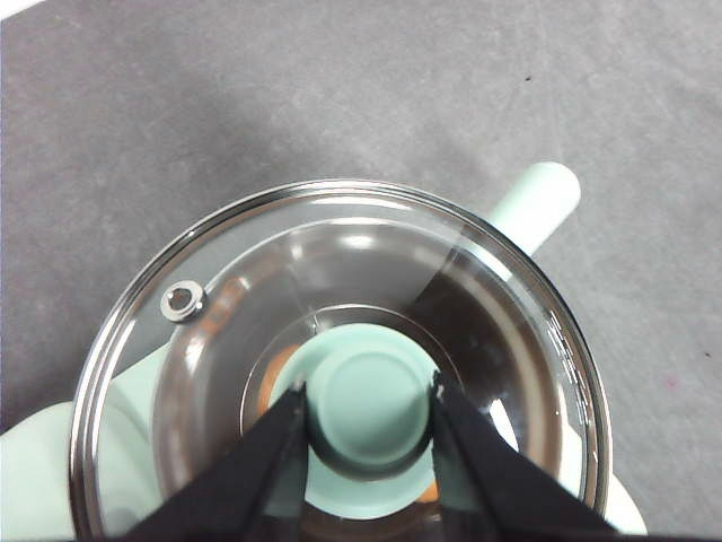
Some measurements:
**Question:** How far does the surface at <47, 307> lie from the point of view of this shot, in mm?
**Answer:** Around 337 mm.

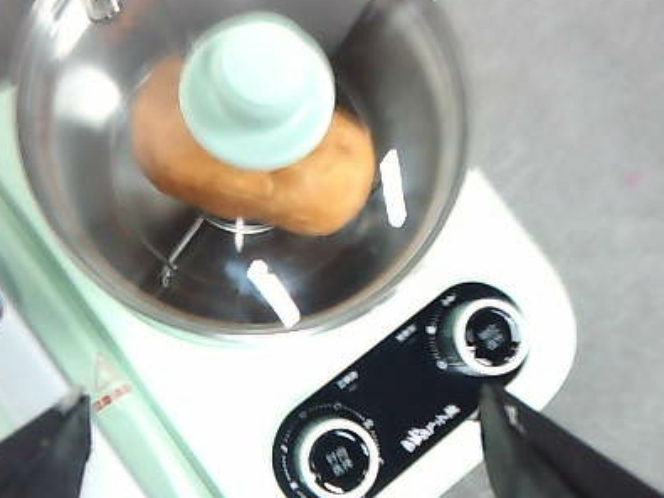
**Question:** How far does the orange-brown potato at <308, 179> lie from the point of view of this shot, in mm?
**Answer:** Around 269 mm.

